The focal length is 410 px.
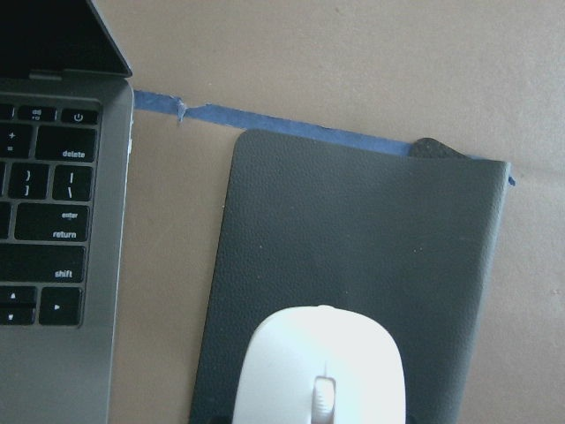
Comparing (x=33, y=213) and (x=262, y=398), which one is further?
(x=33, y=213)

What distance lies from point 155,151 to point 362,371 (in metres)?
0.14

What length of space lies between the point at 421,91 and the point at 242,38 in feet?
0.35

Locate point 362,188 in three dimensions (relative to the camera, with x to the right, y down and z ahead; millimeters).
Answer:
(43, -14, 221)

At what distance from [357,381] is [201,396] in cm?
9.8

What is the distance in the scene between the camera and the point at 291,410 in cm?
12.6

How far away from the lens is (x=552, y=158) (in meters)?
0.24

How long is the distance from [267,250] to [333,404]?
0.10m

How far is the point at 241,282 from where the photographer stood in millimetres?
205

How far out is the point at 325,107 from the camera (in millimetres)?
227

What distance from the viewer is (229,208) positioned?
20.9cm

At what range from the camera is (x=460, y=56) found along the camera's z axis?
24.4cm

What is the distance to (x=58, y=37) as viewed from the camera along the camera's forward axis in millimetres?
163

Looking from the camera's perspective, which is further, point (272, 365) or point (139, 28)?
point (139, 28)

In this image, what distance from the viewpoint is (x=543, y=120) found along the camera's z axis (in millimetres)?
247

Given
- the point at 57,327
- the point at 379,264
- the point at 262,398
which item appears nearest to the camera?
the point at 262,398

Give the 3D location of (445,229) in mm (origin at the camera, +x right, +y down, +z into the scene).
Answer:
(85, 8, 215)

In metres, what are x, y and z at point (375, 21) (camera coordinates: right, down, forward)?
(0.054, -0.112, 0.239)

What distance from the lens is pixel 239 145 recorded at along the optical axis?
214 millimetres

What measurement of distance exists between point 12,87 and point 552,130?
296mm

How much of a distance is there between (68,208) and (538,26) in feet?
0.96

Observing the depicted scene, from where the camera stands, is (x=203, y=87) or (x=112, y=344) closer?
(x=112, y=344)

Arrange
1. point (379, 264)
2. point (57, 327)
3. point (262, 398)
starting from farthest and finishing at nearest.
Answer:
point (379, 264) > point (57, 327) > point (262, 398)
